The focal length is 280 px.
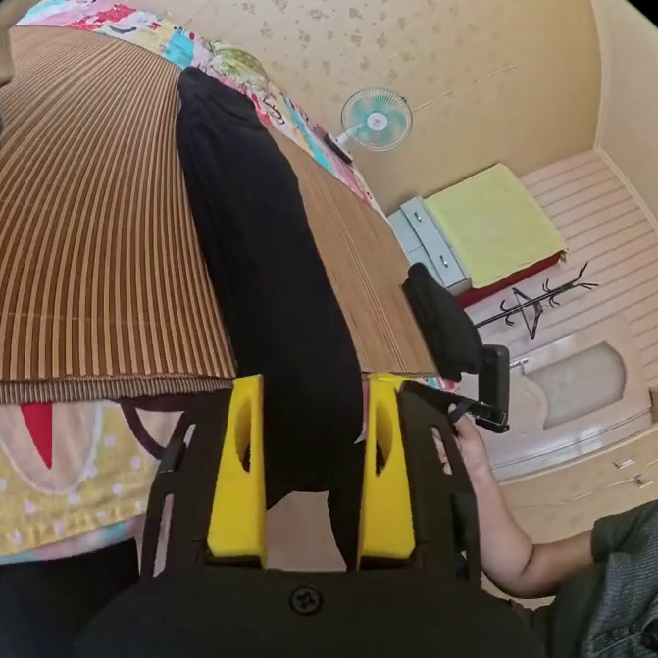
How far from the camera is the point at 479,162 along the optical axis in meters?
2.156

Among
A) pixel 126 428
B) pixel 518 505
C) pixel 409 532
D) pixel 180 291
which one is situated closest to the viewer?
pixel 409 532

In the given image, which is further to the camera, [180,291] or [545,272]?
[545,272]

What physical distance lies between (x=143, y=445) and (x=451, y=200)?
2.883m

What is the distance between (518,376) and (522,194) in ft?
5.523

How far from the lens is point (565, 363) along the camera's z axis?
6.675 ft

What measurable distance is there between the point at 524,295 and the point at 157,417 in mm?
2758

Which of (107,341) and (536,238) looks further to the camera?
(536,238)

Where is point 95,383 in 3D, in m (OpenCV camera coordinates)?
(-0.153, 0.028, 0.140)

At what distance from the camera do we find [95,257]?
0.179 metres

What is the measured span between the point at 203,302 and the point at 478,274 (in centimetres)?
244.1

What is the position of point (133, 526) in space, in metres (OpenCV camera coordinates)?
(-0.153, 0.145, 0.143)

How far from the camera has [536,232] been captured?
78.28 inches

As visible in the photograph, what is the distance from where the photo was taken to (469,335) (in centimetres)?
101.2

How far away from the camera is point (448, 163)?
7.047ft

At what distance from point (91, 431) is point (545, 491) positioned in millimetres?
1745

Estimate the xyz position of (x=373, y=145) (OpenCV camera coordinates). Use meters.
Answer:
(0.271, -1.129, 1.518)

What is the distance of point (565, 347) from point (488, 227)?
128.8 cm

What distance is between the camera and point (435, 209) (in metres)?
2.435

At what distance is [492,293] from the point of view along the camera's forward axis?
93.38 inches

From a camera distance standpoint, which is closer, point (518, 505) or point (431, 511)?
point (431, 511)

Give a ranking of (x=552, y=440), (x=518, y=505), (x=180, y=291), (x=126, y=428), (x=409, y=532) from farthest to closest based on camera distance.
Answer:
(x=552, y=440) > (x=518, y=505) > (x=180, y=291) > (x=126, y=428) > (x=409, y=532)

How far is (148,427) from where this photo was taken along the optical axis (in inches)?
6.39
